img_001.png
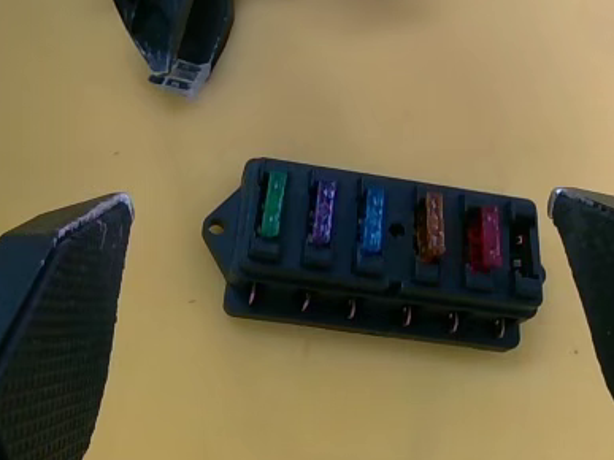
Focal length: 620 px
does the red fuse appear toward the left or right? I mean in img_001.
Right
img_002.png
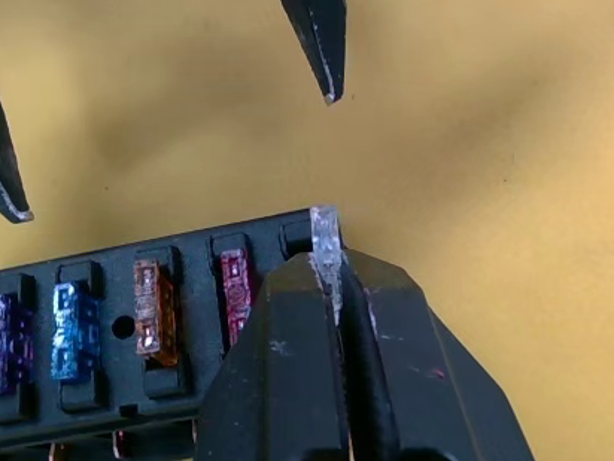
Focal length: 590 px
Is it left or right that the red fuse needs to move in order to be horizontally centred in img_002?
Right
